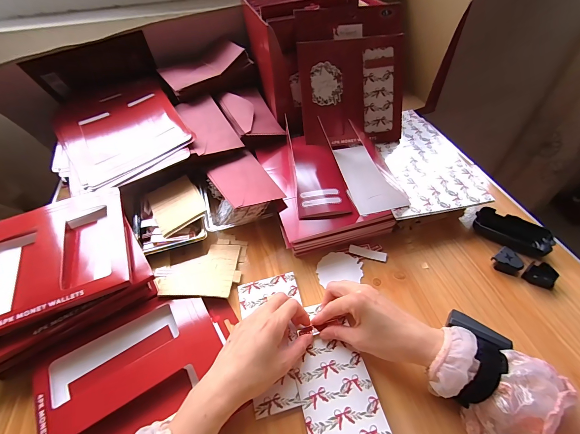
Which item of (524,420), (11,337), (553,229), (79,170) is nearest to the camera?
(524,420)

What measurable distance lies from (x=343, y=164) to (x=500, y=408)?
0.422 m

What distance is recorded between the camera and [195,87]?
2.057 ft

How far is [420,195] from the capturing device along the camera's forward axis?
1.560ft

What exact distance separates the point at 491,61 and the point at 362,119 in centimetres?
81.6

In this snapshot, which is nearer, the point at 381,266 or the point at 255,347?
the point at 255,347

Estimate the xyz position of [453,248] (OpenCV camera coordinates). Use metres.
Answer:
(0.271, 0.052, 0.456)

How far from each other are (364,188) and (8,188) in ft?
3.032

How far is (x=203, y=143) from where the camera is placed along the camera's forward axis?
1.811 feet

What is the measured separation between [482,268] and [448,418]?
0.224 m

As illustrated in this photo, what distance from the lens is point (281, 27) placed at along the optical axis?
1.652ft

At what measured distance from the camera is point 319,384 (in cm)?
33.3

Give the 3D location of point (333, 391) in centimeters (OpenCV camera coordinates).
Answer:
(5.2, 20.3, 32.5)

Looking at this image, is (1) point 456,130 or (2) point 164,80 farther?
(1) point 456,130

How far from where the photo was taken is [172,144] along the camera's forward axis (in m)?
0.557

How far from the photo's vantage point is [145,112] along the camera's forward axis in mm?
608

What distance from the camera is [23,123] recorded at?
0.670m

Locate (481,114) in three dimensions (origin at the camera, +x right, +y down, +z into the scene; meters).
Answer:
(0.804, -0.426, 1.161)

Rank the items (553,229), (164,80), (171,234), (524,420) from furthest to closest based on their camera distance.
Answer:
(553,229) → (164,80) → (171,234) → (524,420)

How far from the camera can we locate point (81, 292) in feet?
1.228

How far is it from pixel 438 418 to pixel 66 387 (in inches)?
17.39

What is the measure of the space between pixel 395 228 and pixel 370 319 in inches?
8.60
